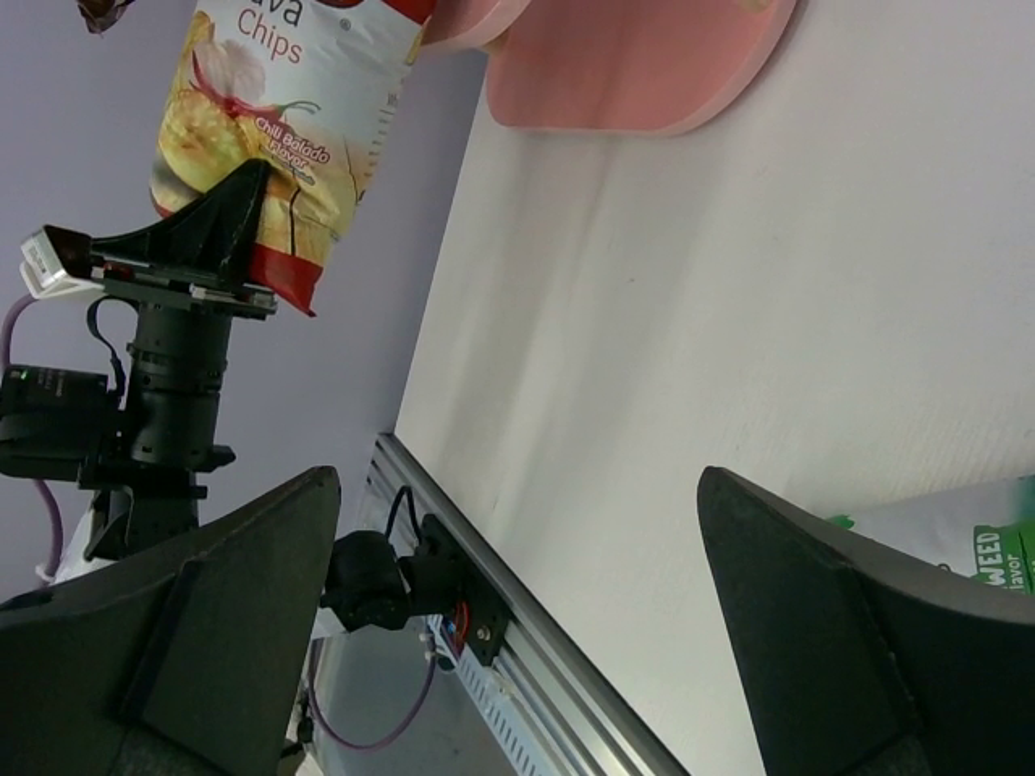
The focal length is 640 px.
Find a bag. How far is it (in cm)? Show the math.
Pixel: (285, 81)
Endpoints: (173, 85), (377, 158)
Size in pixels = sqrt((377 - 173)**2 + (158 - 85)**2) = 217 px
Physical size ~ 12.8 cm
Depth = focal length * physical size / size in pixels = 640 * 12.8 / 217 = 37.8 cm
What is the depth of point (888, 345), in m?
0.34
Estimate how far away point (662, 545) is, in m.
0.46
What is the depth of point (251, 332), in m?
0.79
